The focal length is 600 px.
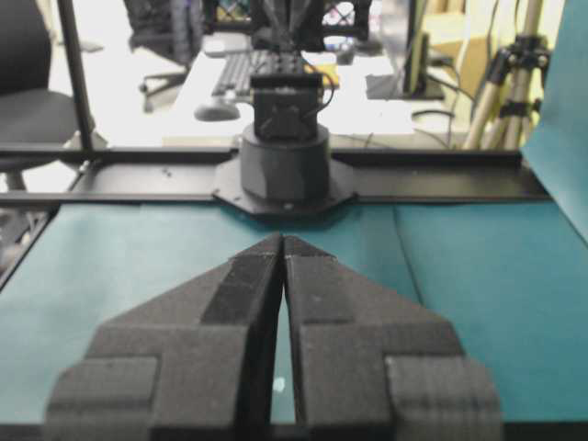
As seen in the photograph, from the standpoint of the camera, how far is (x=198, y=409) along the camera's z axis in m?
0.078

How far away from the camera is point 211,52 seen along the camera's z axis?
1.860 metres

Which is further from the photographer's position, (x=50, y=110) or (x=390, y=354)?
(x=50, y=110)

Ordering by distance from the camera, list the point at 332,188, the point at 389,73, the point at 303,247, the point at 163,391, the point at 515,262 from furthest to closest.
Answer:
the point at 389,73 > the point at 332,188 > the point at 515,262 > the point at 303,247 > the point at 163,391

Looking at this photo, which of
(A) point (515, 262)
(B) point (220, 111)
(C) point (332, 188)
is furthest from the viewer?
(B) point (220, 111)

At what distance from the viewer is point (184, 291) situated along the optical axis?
107 mm

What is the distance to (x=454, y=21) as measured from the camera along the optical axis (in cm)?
269.9

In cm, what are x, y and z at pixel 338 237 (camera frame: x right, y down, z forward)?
(6.0, 1.1, 74.2)

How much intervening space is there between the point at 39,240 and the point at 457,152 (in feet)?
2.030

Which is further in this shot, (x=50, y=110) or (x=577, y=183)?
(x=50, y=110)

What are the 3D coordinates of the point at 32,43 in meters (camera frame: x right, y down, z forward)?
(-0.830, -0.597, 1.920)

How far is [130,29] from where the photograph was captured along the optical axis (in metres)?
4.073

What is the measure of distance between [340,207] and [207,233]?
182mm

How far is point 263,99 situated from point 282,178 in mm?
103

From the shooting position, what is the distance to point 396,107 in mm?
1517

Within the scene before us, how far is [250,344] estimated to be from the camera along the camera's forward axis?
0.096 m

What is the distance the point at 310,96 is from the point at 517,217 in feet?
1.051

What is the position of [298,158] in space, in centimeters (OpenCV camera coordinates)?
(1.0, -8.9, 75.2)

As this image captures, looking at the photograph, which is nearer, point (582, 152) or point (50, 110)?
point (582, 152)

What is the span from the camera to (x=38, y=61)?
1.953m

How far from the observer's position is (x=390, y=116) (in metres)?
1.465

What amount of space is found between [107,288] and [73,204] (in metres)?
0.211

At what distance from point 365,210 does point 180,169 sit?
29.7 cm
